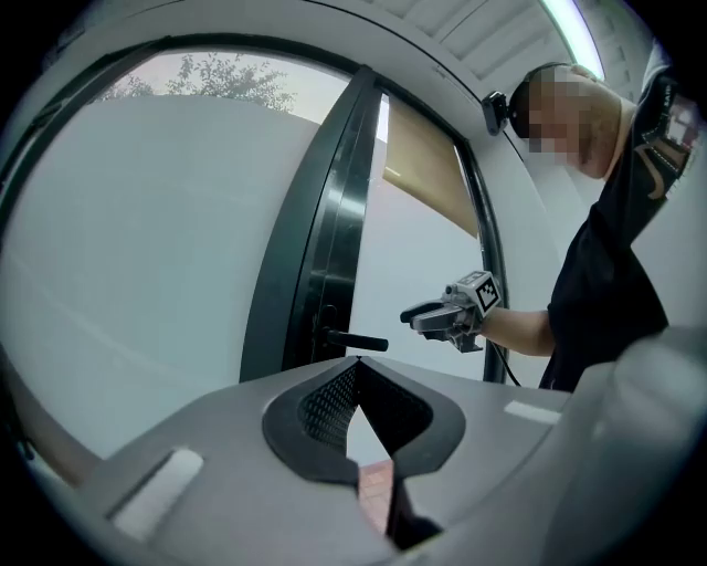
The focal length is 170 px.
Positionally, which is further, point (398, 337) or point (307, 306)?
point (398, 337)

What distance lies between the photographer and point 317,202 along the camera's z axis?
30.2 centimetres

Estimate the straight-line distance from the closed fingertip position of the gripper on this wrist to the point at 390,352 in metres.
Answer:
0.311

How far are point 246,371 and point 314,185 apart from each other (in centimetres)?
35.1

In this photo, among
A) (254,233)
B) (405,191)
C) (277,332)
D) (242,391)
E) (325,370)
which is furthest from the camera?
(405,191)

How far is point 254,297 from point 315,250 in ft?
0.421

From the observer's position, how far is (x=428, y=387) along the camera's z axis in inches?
2.73

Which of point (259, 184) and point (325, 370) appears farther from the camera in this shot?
point (259, 184)

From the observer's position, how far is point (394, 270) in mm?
429

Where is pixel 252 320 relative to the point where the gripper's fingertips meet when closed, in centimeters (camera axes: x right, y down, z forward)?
(-16.2, 0.6, 11.1)

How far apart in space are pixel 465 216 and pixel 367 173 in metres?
0.516

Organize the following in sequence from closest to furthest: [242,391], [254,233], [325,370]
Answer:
[242,391] < [325,370] < [254,233]

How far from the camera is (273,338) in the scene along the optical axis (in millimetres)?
227

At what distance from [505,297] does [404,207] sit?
66.4 cm

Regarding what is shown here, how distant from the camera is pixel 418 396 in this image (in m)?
0.064

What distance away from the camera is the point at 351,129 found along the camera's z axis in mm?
391

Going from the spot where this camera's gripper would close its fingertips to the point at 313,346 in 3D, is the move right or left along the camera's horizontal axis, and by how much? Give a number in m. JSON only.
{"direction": "left", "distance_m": 0.082}

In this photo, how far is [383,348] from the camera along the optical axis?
30.4 centimetres

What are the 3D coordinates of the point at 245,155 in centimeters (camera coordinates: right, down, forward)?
(-28.1, -31.8, 32.0)

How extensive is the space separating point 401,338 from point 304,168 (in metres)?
0.457

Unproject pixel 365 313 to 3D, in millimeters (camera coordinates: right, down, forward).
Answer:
(21, 76, 373)

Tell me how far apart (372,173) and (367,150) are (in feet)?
0.256

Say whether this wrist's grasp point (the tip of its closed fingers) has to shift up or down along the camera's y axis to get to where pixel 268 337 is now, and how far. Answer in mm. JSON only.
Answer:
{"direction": "down", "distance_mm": 33}

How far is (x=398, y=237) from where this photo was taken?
0.453 metres

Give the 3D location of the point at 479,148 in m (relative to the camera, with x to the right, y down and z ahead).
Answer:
(0.897, -0.951, 0.850)

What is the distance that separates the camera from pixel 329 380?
0.261ft

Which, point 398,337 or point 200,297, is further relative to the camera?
point 398,337
